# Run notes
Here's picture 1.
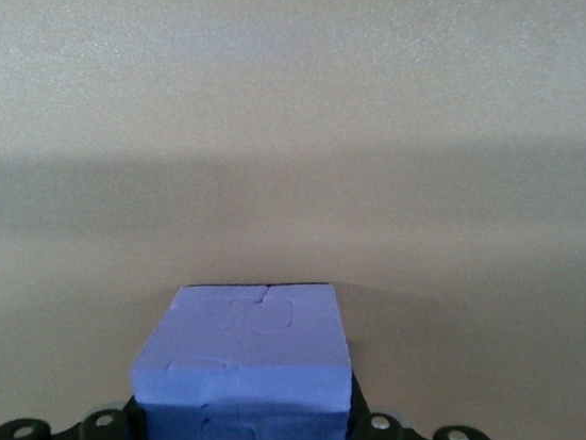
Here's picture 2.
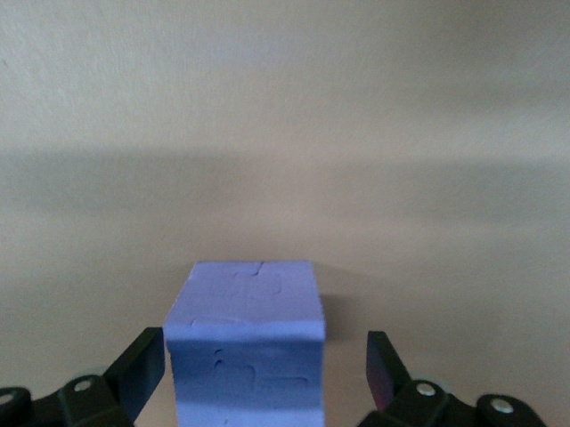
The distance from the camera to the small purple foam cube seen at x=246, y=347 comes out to 126 millimeters.
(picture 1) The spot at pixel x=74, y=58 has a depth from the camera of 146 millimeters.
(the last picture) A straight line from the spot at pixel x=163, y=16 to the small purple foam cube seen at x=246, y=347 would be 148 millimeters long.
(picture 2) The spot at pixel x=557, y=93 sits 166 millimeters from the camera.
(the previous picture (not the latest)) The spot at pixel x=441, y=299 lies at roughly 170 millimeters from the camera.
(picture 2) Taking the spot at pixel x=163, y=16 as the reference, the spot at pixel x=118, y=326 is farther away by 42 millimeters.
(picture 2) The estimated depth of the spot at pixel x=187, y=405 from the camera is 132 millimeters.
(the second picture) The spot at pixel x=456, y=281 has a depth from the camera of 192 millimeters.
